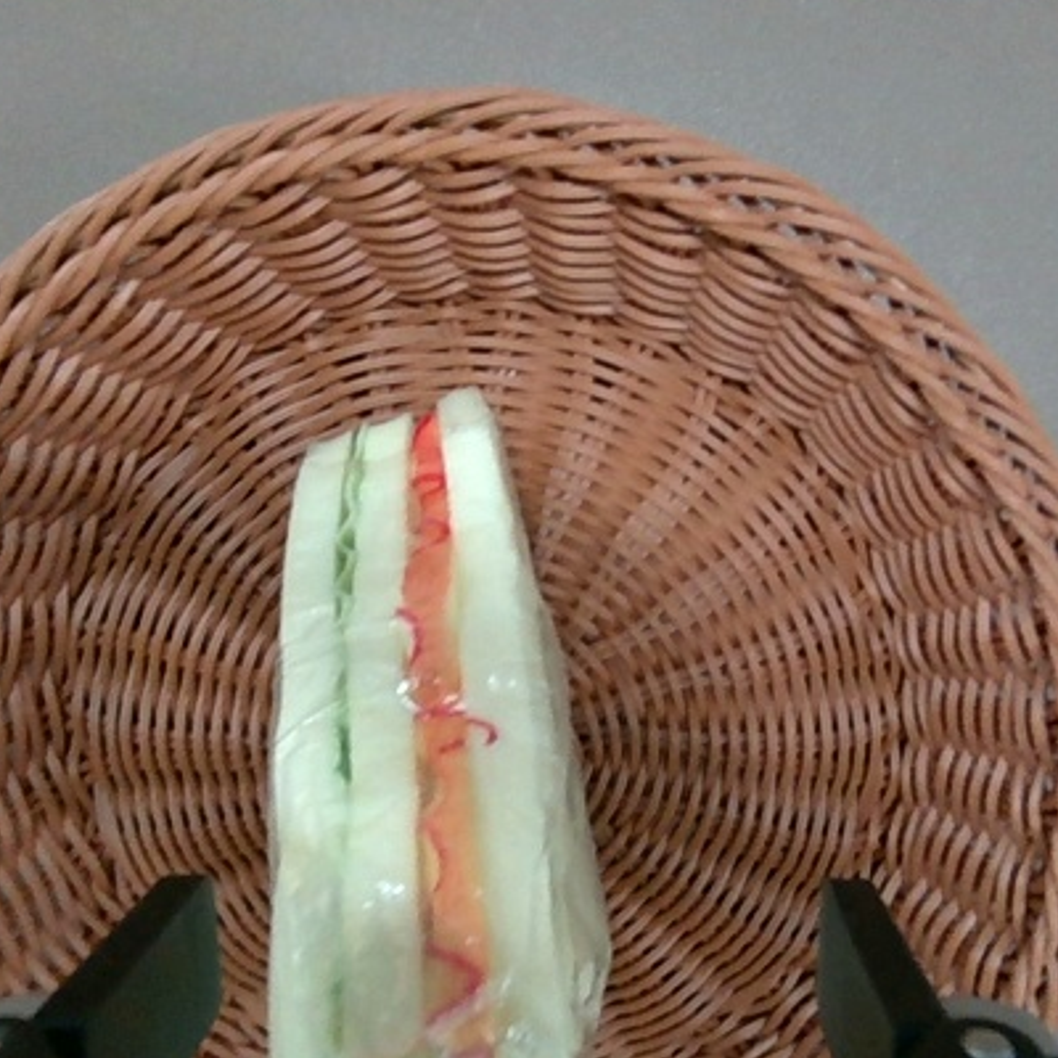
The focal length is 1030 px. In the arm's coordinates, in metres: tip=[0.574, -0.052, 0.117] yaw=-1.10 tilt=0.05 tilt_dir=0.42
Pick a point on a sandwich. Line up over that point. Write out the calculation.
Sandwich: at (432, 792)
Where the gripper would land: (529, 872)
Gap right in the image ≈ -0.016 m
Gap up in the image ≈ 0.012 m
Image right, in the arm's axes = (cos(yaw), sin(yaw)) = (cos(-1.10), sin(-1.10)) = (0.454, -0.891)
Image up, in the arm's axes = (-sin(yaw), cos(yaw)) = (0.891, 0.454)
Move = gap right · image right + gap up · image up = -0.016 · (0.454, -0.891) + 0.012 · (0.891, 0.454) = (0.003, 0.020) m
New position = tip + move = (0.574, -0.052) + (0.003, 0.020) = (0.577, -0.032) m
Distance to move = √(0.003² + 0.020²) = 0.02022 m
Already lined up (within 0.02 m)? 0.02022 ≥ 0.02, so no
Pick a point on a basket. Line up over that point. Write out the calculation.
Basket: at (808, 448)
Where the gripper would land: (529, 872)
Gap right in the image ≈ 0.066 m
Gap up in the image ≈ 0.070 m
Image right, in the arm's axes = (cos(yaw), sin(yaw)) = (cos(-1.10), sin(-1.10)) = (0.454, -0.891)
Image up, in the arm's axes = (-sin(yaw), cos(yaw)) = (0.891, 0.454)
Move = gap right · image right + gap up · image up = 0.066 · (0.454, -0.891) + 0.070 · (0.891, 0.454) = (0.092, -0.027) m
New position = tip + move = (0.574, -0.052) + (0.092, -0.027) = (0.666, -0.079) m
Distance to move = √(0.092² + (-0.027)²) = 0.096 m
Already lined up (within 0.02 m)? 0.096 ≥ 0.02, so no
